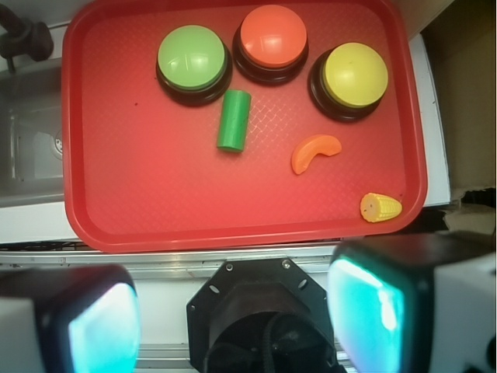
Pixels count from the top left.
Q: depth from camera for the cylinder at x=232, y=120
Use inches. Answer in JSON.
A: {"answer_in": 10.7}
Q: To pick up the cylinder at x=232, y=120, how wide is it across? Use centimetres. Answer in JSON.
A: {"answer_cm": 3.0}
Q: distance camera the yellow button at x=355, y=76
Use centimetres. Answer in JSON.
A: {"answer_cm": 26.6}
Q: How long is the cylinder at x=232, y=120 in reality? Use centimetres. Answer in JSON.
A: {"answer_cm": 6.5}
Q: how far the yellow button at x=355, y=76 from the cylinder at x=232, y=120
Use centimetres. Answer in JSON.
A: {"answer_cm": 13.9}
